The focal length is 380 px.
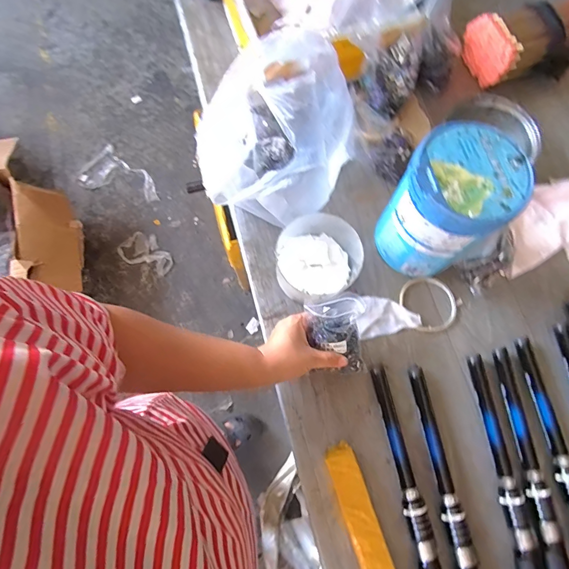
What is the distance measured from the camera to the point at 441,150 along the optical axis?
16.44 inches

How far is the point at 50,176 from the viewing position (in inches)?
57.19

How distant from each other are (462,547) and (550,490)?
0.13 meters

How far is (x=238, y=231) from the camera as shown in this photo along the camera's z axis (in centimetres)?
57.9

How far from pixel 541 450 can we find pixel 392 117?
535 millimetres

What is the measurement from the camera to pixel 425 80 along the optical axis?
0.65m

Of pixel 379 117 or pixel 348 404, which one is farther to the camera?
pixel 379 117

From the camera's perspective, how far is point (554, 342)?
0.53 meters

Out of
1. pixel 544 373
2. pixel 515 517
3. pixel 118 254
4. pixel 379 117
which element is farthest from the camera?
pixel 118 254

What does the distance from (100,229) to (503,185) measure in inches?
53.29

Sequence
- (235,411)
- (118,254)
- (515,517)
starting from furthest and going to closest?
(118,254) > (235,411) > (515,517)

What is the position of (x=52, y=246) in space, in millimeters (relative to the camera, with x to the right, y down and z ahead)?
(-696, -113, 1132)

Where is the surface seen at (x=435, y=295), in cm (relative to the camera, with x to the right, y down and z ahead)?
(22.4, 1.6, 55.9)

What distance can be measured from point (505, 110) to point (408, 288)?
1.089ft

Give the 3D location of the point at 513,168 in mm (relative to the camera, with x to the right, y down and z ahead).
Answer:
(251, -127, 413)

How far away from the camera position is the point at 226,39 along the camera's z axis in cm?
68.4

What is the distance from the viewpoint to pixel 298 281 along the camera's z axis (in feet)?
1.79

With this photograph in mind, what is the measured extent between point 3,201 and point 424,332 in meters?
1.26

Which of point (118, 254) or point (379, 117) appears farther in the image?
point (118, 254)

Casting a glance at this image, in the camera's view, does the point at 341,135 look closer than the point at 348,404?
No

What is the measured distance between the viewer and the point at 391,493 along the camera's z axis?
0.48m

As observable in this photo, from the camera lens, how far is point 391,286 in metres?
0.58

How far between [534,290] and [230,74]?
1.805 feet
